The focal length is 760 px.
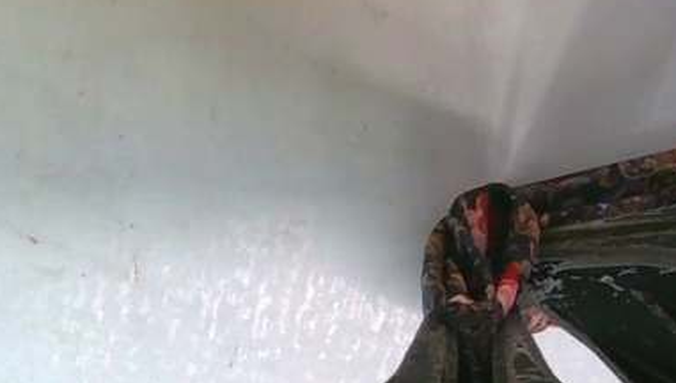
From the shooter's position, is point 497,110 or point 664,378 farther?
point 497,110

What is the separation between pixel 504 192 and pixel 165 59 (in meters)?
0.078

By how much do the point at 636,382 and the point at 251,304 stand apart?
8.9 centimetres

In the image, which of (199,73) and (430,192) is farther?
(430,192)

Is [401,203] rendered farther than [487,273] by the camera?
Yes

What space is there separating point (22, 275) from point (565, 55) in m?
0.127

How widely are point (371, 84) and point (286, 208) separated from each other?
0.033 metres

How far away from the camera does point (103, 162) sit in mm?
162

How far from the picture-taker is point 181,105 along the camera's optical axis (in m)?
0.162

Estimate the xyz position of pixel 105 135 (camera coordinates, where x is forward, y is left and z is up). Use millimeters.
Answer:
(160, 44, 11)

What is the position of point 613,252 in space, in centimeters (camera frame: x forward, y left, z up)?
(15.2, -5.8, -1.3)

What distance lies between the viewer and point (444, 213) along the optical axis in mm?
184

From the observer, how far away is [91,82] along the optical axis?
0.157 metres

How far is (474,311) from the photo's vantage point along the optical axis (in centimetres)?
13.6

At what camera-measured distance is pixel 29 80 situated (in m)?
0.154

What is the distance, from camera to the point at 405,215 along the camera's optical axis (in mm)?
182

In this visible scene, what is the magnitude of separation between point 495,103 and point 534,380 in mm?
92

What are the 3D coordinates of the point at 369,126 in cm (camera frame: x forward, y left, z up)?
(17.3, -0.8, 1.4)

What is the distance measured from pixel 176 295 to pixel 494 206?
0.236 feet

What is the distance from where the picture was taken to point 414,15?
0.167 metres

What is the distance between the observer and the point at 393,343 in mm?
193
